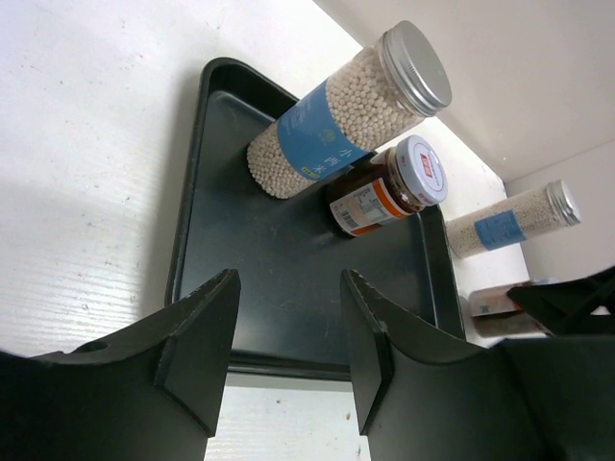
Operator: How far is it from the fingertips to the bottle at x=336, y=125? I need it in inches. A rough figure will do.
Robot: The bottle at x=336, y=125 lies roughly 5 in from the fingertips.
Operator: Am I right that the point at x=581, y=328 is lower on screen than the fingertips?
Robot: Yes.
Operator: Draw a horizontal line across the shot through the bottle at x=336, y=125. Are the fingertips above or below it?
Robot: The fingertips appear below the bottle at x=336, y=125 in the shot.
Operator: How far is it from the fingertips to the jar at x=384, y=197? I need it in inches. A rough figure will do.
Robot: The jar at x=384, y=197 lies roughly 7 in from the fingertips.
